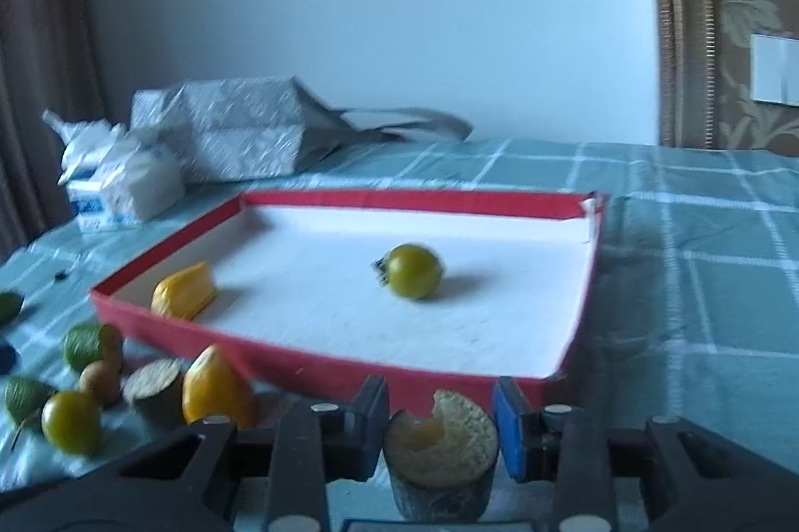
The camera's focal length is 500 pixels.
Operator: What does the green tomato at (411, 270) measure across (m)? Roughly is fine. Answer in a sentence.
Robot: Width-wise, the green tomato at (411, 270) comes in at 0.03 m.
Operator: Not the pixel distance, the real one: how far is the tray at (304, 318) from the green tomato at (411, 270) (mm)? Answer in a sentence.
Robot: From the tray at (304, 318) to the green tomato at (411, 270) it is 74 mm.
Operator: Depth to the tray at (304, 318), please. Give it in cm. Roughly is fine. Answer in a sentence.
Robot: From the lens, the tray at (304, 318) is about 30 cm away.
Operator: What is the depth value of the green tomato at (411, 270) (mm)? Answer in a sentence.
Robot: The camera is separated from the green tomato at (411, 270) by 286 mm.
